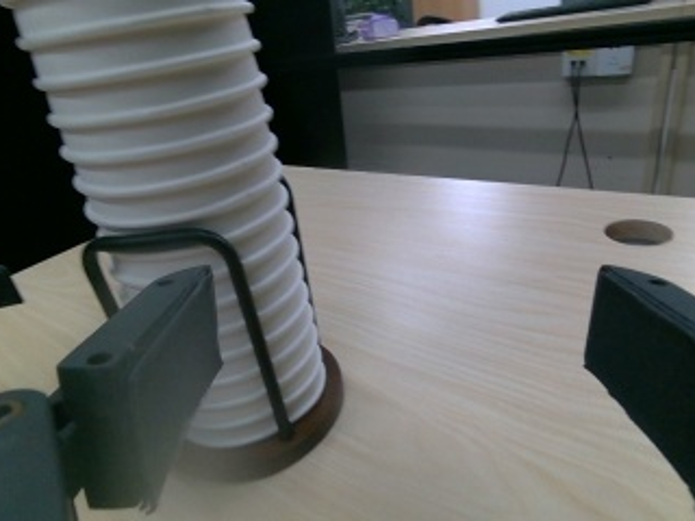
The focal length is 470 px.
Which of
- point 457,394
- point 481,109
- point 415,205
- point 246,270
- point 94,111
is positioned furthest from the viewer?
point 481,109

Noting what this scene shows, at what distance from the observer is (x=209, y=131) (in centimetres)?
17.7

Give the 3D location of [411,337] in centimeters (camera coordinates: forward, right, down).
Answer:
(31.0, 4.3, 5.1)

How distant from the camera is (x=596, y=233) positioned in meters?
0.39

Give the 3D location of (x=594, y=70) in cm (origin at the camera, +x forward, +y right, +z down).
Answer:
(124.1, 66.3, -51.1)

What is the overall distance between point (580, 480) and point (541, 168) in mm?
1418

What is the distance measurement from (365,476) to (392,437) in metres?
0.03

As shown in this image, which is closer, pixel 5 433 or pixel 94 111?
pixel 5 433

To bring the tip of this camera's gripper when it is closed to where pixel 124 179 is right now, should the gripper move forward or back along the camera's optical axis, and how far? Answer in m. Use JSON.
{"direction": "forward", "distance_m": 0.063}

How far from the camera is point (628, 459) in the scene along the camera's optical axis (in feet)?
0.68

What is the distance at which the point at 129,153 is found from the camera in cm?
16.9

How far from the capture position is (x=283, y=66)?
4.461 feet

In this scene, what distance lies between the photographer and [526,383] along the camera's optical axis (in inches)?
10.12

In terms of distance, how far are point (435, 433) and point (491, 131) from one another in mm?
1435

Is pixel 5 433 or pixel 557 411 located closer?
pixel 5 433

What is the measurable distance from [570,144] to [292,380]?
140.1 centimetres

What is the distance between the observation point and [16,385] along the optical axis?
0.34 m

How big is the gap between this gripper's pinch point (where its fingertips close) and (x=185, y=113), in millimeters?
109

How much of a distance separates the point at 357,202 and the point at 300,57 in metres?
0.98

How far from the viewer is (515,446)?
223mm

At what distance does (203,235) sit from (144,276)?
0.113 feet

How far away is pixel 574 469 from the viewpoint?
20.7 cm

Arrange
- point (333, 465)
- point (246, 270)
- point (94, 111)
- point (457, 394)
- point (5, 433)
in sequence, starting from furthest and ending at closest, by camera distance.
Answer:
point (457, 394) → point (333, 465) → point (246, 270) → point (94, 111) → point (5, 433)

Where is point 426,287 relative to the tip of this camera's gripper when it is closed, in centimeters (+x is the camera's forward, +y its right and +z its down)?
(25.1, 5.0, 1.5)

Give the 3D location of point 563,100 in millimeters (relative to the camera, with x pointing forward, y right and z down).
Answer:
(1343, 627, -463)

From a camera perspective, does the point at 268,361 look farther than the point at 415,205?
No

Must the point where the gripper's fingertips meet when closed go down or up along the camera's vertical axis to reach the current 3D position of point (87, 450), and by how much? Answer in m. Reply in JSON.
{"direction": "down", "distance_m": 0.020}
